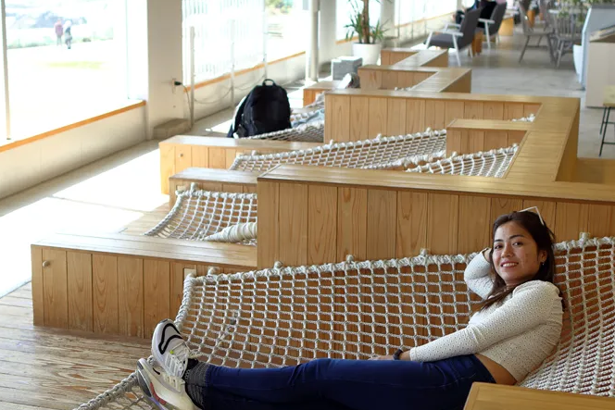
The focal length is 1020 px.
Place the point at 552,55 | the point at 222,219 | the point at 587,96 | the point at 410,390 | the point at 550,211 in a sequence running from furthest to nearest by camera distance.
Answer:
the point at 552,55
the point at 587,96
the point at 222,219
the point at 550,211
the point at 410,390

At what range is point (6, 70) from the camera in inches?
247

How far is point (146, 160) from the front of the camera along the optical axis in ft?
23.8

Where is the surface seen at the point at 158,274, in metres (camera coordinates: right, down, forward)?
(-0.54, 0.25, 3.72)

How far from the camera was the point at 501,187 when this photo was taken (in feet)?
10.9

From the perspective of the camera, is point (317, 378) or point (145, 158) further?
point (145, 158)

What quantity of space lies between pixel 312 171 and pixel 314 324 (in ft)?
1.91

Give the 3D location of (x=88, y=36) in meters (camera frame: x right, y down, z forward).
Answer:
(-1.58, -1.22, 7.35)

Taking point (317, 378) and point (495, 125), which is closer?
point (317, 378)

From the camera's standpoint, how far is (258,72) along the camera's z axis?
34.9ft

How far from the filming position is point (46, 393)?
10.7ft

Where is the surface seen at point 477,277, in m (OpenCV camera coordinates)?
(0.50, 0.21, 3.01)

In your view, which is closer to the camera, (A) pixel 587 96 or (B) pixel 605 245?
(B) pixel 605 245

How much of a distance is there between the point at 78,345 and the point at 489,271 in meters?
1.55

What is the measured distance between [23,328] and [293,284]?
1.09 metres

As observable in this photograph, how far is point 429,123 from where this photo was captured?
5863 millimetres

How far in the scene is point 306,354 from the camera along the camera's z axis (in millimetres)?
3332

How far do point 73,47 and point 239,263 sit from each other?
13.2ft

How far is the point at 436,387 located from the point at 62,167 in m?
4.74

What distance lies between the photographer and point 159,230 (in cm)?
439

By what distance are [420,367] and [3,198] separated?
4.15m

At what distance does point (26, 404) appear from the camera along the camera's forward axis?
3.19 meters

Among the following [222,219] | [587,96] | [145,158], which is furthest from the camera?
[587,96]
